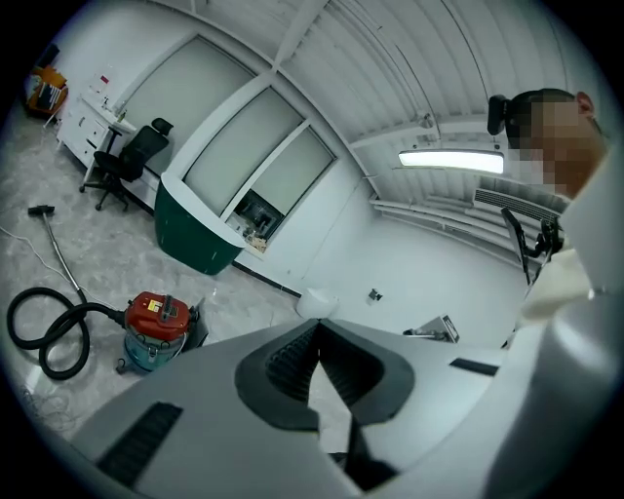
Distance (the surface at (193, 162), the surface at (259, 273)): 2.01 metres
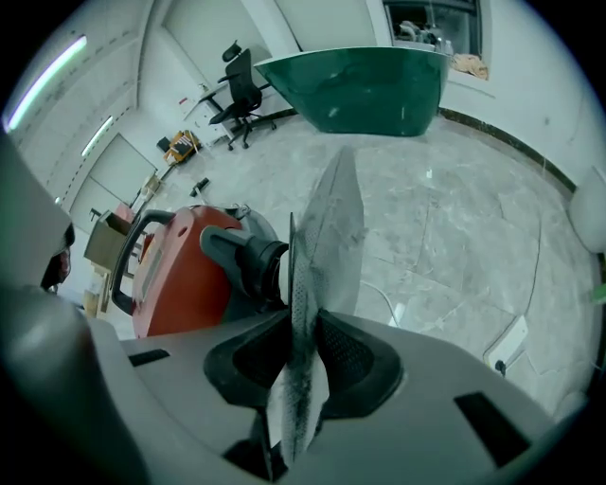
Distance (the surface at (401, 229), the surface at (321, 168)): 0.54 metres
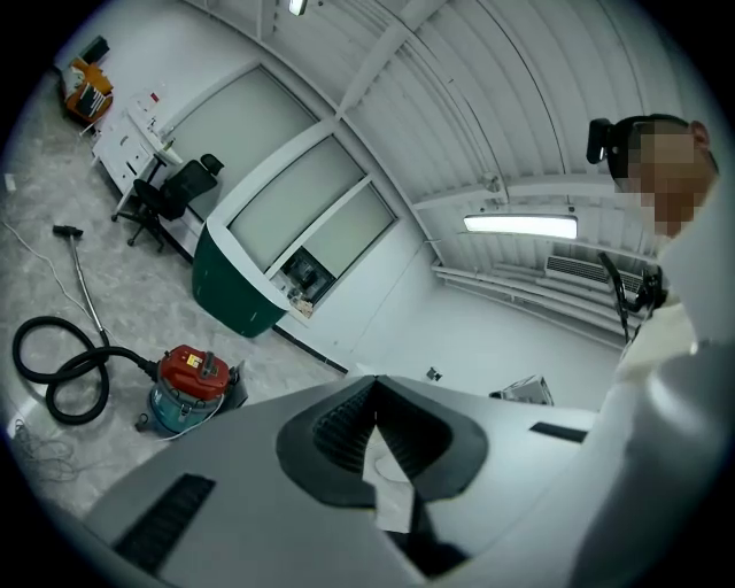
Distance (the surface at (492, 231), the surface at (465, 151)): 0.89 metres
